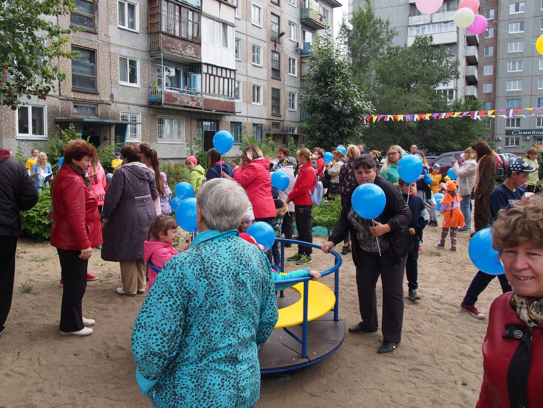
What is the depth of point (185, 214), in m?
4.46
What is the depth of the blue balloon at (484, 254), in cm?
311.9
